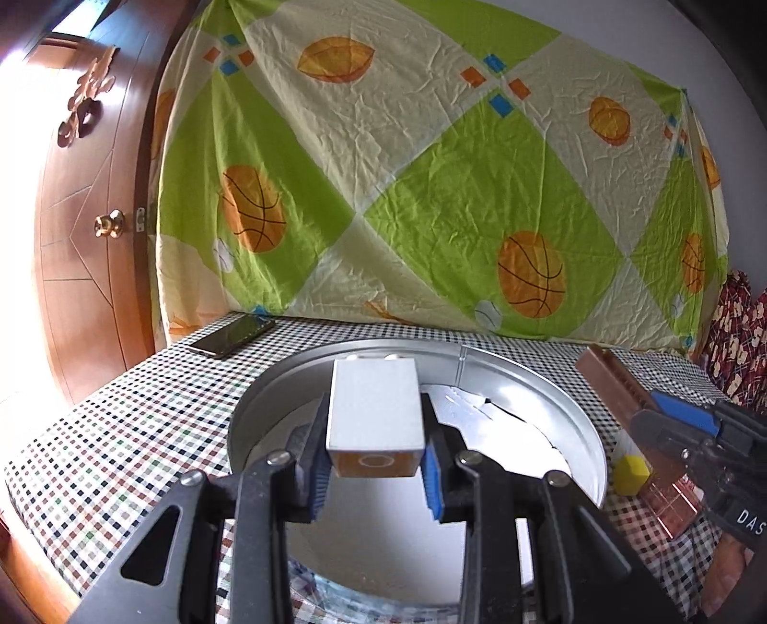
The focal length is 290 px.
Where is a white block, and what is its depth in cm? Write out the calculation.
Location: (377, 421)
Opposite edges: (329, 417), (422, 417)
Size in the image = 422 - 329 = 93 px
Physical size ≈ 3.1 cm
Distance from the camera = focal length · physical size / size in the image = 290 · 3.1 / 93 = 9.7 cm
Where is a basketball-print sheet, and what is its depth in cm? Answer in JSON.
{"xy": [448, 163], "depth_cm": 41.4}
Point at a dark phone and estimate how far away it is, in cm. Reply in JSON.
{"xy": [216, 345], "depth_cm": 39.1}
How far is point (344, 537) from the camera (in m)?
0.15
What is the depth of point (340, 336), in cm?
48.6
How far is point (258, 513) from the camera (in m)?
0.06
